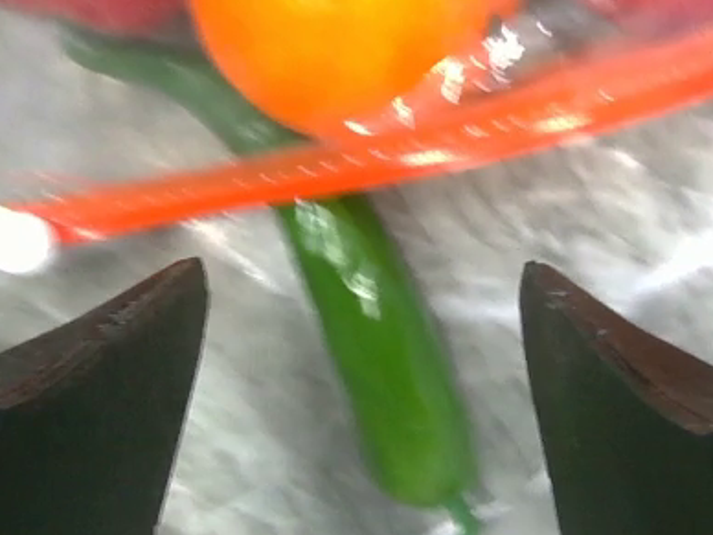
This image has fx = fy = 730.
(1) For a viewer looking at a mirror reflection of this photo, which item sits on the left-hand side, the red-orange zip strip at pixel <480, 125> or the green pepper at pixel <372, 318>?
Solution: the red-orange zip strip
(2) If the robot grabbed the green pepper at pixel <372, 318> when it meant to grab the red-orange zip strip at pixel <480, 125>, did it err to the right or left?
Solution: left
